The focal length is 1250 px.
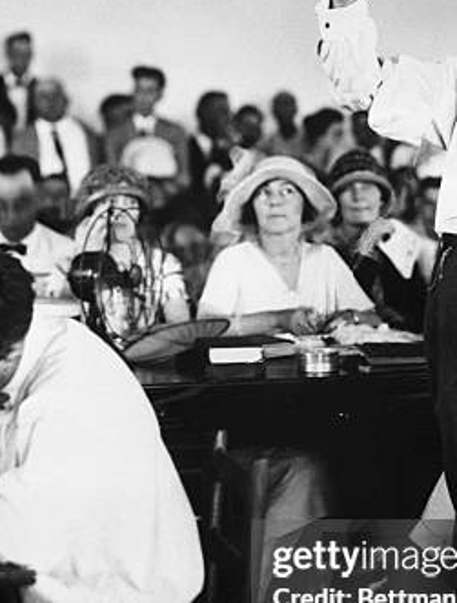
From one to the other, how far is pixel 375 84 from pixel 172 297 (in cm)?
111

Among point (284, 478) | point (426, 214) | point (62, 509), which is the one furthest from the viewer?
point (426, 214)

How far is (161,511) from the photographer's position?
2173 millimetres

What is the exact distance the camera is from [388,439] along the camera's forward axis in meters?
2.62

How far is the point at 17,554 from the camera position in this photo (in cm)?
204

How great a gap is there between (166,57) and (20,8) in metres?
0.36

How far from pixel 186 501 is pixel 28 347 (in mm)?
392

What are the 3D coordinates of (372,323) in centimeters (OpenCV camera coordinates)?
(38, 6, 325)

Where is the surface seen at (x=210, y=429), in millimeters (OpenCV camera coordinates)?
(-39, 271, 2654)

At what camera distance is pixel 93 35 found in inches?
108

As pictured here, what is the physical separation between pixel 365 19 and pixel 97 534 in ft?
3.58

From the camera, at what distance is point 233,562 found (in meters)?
2.06

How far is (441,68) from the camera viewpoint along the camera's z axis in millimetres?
2472

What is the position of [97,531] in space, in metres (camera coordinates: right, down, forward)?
(-0.23, 0.39, 2.14)

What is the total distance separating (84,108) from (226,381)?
81 centimetres

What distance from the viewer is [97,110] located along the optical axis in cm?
315

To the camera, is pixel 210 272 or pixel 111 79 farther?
pixel 210 272

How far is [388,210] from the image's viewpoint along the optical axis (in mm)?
3568

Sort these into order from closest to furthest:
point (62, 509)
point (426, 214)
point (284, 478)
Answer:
1. point (62, 509)
2. point (284, 478)
3. point (426, 214)

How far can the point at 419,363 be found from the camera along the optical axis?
8.65ft

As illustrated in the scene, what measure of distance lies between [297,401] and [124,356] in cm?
41

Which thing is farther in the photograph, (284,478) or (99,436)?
(284,478)
